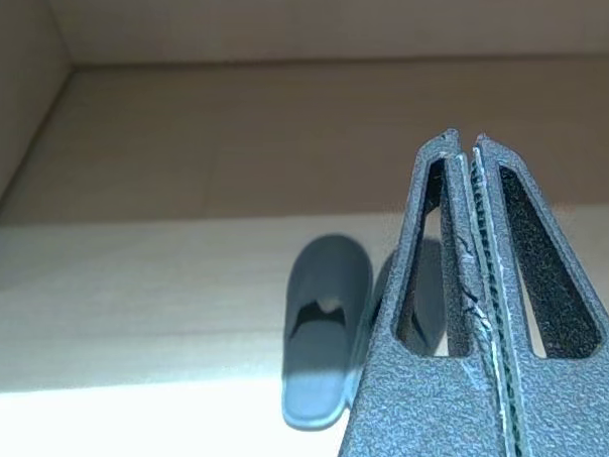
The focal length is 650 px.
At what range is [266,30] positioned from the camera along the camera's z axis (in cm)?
118.0

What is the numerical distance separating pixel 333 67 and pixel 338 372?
0.62m

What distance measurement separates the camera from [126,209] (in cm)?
102.7

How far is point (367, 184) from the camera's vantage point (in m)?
1.00

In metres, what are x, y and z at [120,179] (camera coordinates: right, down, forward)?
(-0.279, -0.080, 1.070)

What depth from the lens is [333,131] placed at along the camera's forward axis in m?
1.09

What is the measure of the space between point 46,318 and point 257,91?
50.4 centimetres

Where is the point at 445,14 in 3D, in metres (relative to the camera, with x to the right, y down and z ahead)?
(0.250, -0.382, 1.116)

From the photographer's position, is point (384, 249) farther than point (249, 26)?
No

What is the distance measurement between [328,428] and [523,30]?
77.9cm

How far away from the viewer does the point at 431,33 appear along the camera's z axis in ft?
3.77

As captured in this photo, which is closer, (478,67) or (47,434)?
(47,434)

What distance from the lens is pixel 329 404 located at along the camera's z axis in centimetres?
77.2

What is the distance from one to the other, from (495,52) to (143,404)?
0.83 m

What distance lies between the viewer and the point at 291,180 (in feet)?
3.37

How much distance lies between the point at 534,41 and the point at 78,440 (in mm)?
948

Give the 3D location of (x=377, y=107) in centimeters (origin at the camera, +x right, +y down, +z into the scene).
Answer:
(12.7, -21.0, 111.3)

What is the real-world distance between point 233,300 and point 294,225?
0.471 feet

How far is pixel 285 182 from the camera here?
102.5 cm

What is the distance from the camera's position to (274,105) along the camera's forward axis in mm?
1146

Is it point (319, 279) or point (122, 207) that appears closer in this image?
point (319, 279)
